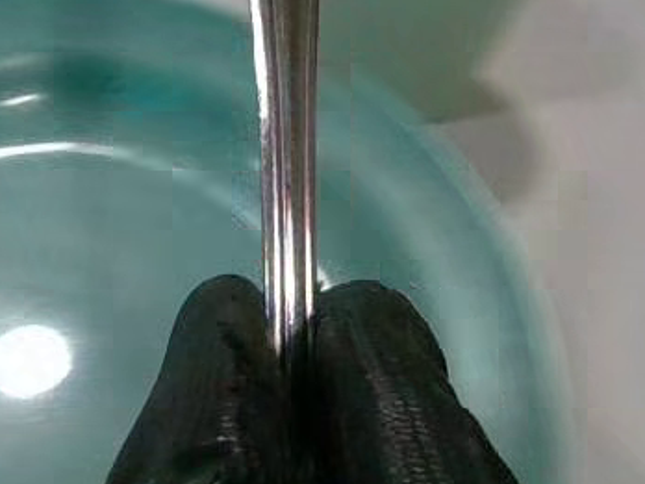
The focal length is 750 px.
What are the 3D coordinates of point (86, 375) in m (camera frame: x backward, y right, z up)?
(-0.163, -0.053, -0.030)

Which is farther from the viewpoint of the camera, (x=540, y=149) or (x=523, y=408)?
(x=540, y=149)

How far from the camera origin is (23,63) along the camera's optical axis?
0.194 m

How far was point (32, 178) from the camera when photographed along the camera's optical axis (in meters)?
0.190

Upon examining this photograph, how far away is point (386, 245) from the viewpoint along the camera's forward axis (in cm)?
18.9

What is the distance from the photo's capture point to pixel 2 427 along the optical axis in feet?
0.502

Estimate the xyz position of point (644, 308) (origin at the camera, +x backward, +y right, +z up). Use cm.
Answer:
(-22.7, 9.1, -1.9)

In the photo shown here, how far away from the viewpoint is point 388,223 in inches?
7.49

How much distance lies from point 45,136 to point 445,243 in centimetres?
10.9

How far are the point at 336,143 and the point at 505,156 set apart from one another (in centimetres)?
8.0

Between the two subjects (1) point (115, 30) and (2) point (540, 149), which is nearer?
(1) point (115, 30)

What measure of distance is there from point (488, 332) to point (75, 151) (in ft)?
0.379

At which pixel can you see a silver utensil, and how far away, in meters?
[278, 38], 0.092 meters

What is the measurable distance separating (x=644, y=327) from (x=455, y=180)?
7.2 cm

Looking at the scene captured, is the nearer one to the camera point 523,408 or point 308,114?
point 308,114

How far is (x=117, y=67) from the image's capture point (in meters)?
0.199

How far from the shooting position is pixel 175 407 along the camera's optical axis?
69mm

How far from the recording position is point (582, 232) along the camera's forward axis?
0.241m
